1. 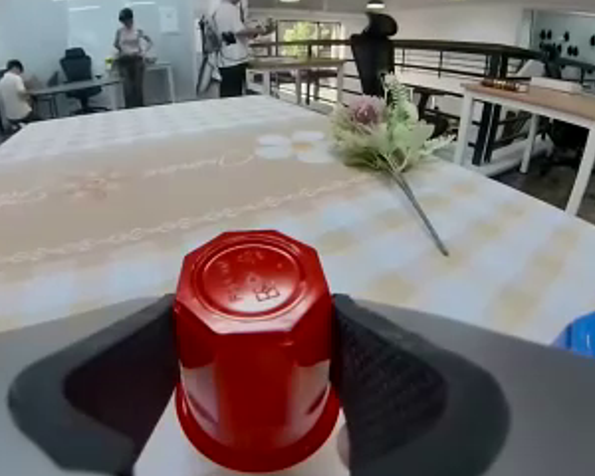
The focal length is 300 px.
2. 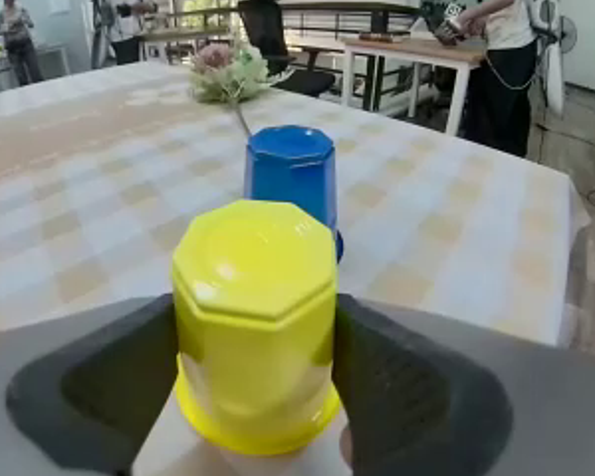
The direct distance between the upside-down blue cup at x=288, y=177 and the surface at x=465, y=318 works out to 0.128 metres.
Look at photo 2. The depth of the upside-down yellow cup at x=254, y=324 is 0.089 metres.
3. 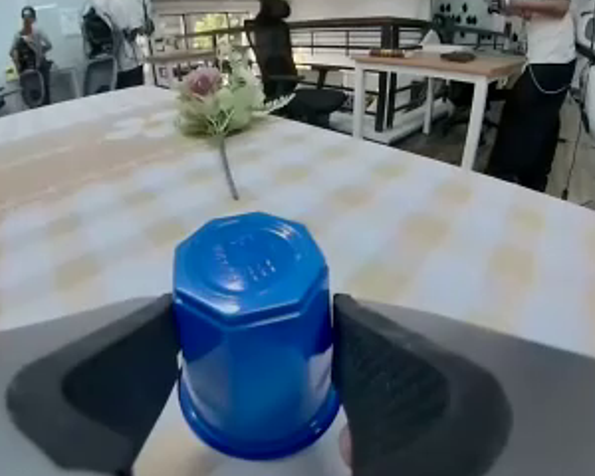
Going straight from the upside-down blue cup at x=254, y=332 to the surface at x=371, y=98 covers 2.530 metres.
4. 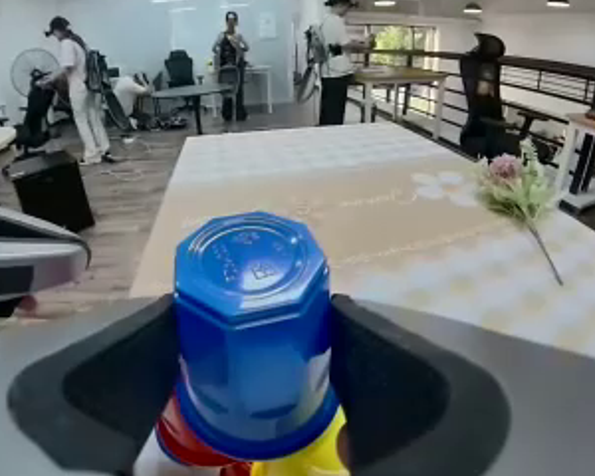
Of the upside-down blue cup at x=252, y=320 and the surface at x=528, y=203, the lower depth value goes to the upside-down blue cup at x=252, y=320.
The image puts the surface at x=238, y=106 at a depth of 3.762 metres.
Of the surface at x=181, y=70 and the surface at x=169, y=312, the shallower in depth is the surface at x=169, y=312.
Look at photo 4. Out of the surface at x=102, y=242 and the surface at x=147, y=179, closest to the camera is the surface at x=102, y=242.
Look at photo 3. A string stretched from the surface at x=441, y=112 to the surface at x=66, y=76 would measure 4.731 metres.
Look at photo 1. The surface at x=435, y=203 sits 0.346 metres from the camera.
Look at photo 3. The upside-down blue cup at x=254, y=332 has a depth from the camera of 0.094 metres.
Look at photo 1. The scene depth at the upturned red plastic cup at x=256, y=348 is 0.083 metres.
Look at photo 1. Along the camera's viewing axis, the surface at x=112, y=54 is 3.278 metres out.
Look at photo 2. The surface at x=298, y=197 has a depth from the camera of 0.155 metres.
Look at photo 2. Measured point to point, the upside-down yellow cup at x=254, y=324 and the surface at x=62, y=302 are 0.142 metres apart.
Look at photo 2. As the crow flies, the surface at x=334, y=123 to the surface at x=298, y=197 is 0.272 metres.
